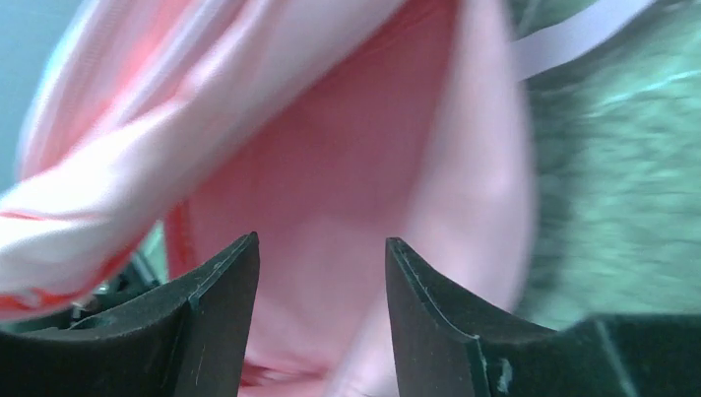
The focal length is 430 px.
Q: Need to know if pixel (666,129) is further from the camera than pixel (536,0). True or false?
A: False.
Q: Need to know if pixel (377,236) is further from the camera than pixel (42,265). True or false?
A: True.
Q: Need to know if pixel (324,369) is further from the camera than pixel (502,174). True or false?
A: True.
